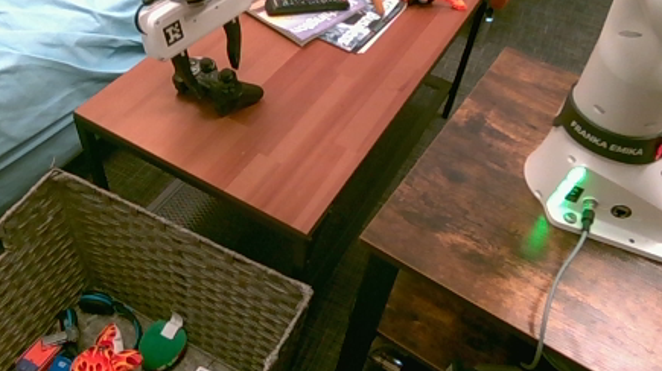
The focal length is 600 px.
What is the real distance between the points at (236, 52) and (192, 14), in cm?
12.6
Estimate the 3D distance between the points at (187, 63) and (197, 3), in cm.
9.8
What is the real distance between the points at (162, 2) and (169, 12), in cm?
1.9
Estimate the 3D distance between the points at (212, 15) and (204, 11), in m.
0.017
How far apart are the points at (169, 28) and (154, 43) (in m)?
0.032
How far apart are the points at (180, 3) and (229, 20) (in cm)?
10.9
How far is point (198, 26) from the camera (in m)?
0.902
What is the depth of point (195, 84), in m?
0.956
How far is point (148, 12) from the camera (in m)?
0.842
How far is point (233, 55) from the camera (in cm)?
100.5
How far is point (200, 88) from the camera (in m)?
0.968
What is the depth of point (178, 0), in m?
0.859
